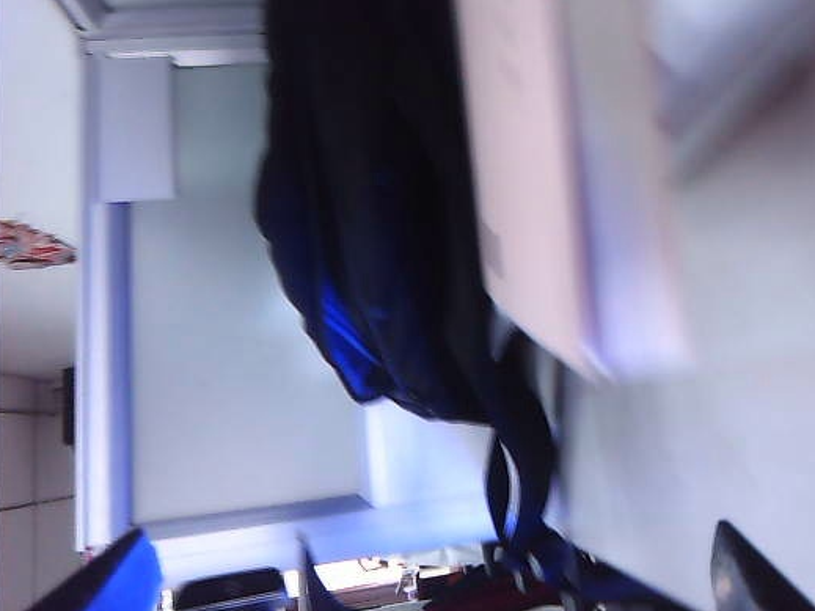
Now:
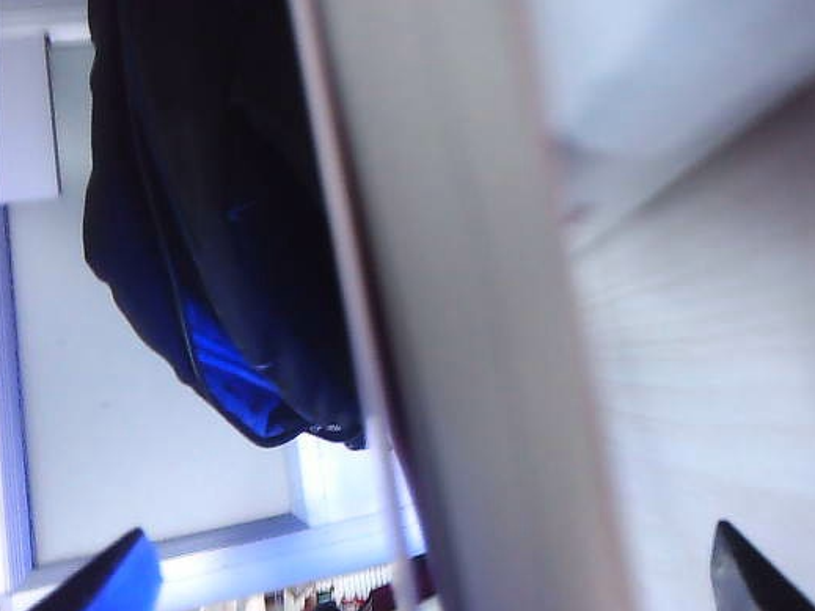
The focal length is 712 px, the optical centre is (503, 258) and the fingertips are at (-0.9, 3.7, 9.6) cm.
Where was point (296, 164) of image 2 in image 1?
[428, 145]
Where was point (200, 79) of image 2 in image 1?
[365, 75]
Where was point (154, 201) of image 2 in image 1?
[314, 172]
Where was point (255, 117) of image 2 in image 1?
[402, 106]
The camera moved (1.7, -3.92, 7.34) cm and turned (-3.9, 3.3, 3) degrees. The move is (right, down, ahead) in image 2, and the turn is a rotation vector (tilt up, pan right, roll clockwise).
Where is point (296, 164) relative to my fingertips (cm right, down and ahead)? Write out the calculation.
Same point in image 1: (428, 145)
Lens distortion: small
Without the rotation = (428, 145) rotated by (3.9, -3.3, -3) degrees = (378, 99)
Parallax in x = 378 − 296 = 82 px
Pixels from centre = 378 − 503 = -125 px
Depth = (focal length × move right − pixels from centre × move ahead) / parallax = (712 × 1.7 − (-125) × 7.34) / 82 = (1210.4 − (-917.5)) / 82 = 2127.9 / 82 = 26.0 cm
Right of the camera = (x − centre x) × depth / focal length = (296 − 503) × 26.0 / 712 = -7.6 cm
Down from the camera = (y − centre y) × depth / focal length = (164 − 258) × 26.0 / 712 = -3.4 cm
From the fingertips = (right, down, depth) − fingertips = (-7.6, -3.4, 26.0) − (-0.9, 3.7, 9.6) = (-6.7, -7.1, 16.4) cm
Between the fingers? no
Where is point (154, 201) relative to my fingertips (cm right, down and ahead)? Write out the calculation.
Same point in image 1: (314, 172)
Lens distortion: small
Without the rotation = (314, 172) rotated by (3.9, -3.3, -3) degrees = (261, 132)
Parallax in x = 261 − 154 = 107 px
Pixels from centre = 261 − 503 = -242 px
Depth = (focal length × move right − pixels from centre × move ahead) / parallax = (712 × 1.7 − (-242) × 7.34) / 107 = (1210.4 − (-1776.28)) / 107 = 2986.68 / 107 = 27.9 cm
Right of the camera = (x − centre x) × depth / focal length = (154 − 503) × 27.9 / 712 = -13.7 cm
Down from the camera = (y − centre y) × depth / focal length = (201 − 258) × 27.9 / 712 = -2.2 cm
From the fingertips = (right, down, depth) − fingertips = (-13.7, -2.2, 27.9) − (-0.9, 3.7, 9.6) = (-12.8, -5.9, 18.3) cm
Between the fingers? no
